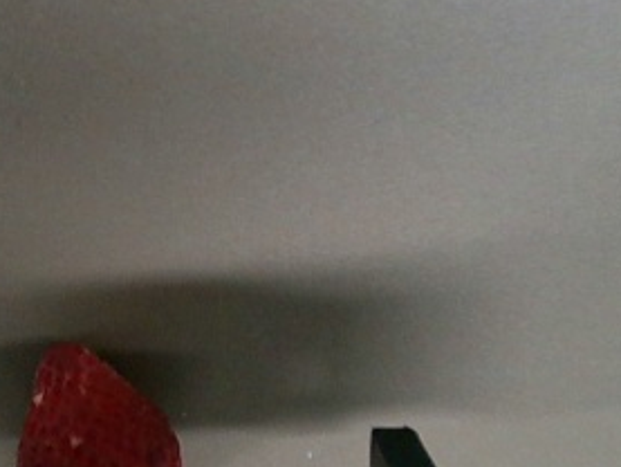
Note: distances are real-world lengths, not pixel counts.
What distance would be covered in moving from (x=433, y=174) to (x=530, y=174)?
1.7 cm

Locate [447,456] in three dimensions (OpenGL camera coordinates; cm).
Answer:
(2.6, -4.4, -18.4)

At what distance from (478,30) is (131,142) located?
59 millimetres

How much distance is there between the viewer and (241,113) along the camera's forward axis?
0.460 feet

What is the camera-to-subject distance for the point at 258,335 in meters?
0.164

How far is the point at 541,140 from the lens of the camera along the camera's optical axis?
0.152 meters

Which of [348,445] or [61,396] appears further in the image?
[348,445]

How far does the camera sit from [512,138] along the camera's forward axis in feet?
0.496

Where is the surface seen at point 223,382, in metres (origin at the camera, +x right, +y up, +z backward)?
(-0.017, -0.028, -0.169)

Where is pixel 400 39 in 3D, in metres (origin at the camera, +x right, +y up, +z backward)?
(0.014, 0.031, -0.139)

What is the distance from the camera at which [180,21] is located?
0.431ft

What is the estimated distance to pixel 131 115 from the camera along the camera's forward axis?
138mm

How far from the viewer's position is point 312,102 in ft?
0.465

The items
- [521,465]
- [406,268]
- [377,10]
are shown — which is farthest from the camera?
[521,465]

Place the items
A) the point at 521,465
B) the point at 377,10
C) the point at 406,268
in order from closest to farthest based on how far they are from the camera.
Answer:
1. the point at 377,10
2. the point at 406,268
3. the point at 521,465

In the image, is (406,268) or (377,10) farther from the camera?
(406,268)

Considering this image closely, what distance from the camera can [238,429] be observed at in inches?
6.88

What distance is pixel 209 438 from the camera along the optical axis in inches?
6.92

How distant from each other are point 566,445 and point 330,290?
6.2cm

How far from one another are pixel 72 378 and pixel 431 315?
66 millimetres

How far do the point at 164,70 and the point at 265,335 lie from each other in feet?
0.180

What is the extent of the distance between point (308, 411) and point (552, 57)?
0.080 meters

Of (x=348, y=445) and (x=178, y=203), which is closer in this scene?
(x=178, y=203)
